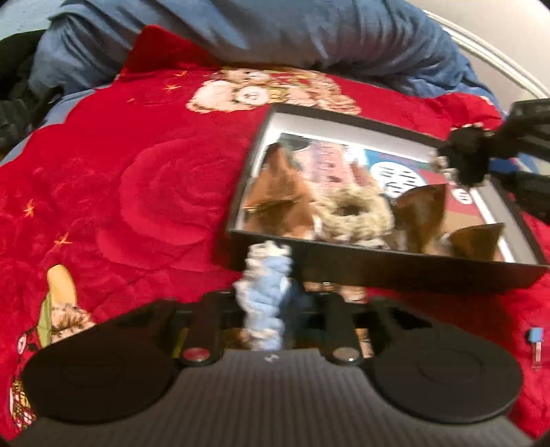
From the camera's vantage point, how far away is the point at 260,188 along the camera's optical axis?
0.188m

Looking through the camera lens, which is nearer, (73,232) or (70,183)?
(73,232)

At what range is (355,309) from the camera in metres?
0.090

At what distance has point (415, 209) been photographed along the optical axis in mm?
187

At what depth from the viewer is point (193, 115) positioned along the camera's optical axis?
0.323 meters

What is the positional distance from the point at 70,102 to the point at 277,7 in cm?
46.4

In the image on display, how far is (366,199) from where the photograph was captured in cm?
16.9

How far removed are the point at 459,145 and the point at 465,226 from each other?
121 millimetres

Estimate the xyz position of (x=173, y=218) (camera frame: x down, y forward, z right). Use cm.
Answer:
(0.0, 19.3, -7.8)

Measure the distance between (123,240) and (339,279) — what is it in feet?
0.517

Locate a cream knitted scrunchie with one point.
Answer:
(354,213)

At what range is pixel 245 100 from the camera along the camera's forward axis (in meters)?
0.378

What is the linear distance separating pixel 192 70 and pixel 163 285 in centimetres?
51.0

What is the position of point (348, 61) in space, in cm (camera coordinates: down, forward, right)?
(-41.7, 56.6, 20.1)

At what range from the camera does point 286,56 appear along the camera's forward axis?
1.668ft

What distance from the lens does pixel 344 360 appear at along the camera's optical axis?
57 mm

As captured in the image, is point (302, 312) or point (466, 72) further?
point (466, 72)
